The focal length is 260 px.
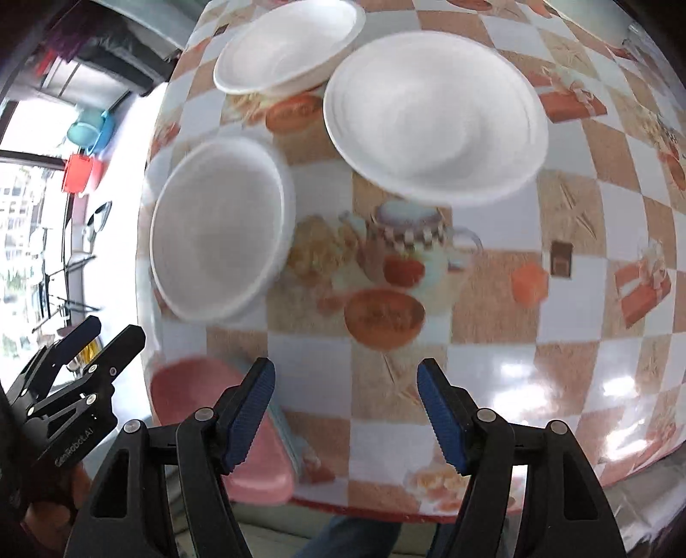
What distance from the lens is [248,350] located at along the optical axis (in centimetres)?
21.7

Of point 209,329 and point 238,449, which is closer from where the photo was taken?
point 238,449

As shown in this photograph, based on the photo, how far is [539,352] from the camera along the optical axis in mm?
158

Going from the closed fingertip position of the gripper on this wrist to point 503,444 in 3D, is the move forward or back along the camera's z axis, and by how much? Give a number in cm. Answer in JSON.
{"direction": "back", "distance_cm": 7.1}

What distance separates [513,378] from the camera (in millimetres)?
164

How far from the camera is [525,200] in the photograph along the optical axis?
154mm

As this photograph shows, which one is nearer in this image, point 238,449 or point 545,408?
point 238,449

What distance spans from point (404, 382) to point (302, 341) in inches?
3.28

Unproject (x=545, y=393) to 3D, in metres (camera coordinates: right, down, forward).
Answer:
(0.157, 0.079, 0.157)

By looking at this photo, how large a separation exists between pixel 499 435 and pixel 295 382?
17.3 centimetres

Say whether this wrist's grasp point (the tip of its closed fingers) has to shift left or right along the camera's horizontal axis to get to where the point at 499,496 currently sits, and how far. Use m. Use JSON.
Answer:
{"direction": "right", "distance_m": 0.035}

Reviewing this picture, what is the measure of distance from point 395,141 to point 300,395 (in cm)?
21.3

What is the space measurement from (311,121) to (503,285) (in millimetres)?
197

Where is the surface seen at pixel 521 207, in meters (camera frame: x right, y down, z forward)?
(0.126, -0.061, 0.156)

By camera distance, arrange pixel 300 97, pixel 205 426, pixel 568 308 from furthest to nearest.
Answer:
1. pixel 300 97
2. pixel 568 308
3. pixel 205 426

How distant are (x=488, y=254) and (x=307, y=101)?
19.5cm

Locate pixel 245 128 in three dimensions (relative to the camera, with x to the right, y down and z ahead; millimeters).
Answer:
(-95, -156, 205)

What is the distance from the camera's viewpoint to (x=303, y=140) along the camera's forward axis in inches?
7.55

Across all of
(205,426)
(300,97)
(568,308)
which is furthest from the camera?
(300,97)

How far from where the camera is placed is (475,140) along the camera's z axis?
15.7 cm

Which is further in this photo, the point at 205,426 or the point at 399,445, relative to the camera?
the point at 399,445

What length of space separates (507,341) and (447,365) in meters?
0.048

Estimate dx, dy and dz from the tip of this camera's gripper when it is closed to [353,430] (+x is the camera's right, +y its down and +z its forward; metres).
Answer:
(0.004, 0.075, 0.070)

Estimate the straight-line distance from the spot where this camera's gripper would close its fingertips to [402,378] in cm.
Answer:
7.4

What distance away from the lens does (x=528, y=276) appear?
15.8cm

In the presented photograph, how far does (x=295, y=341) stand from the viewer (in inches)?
8.08

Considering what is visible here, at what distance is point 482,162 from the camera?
0.514ft
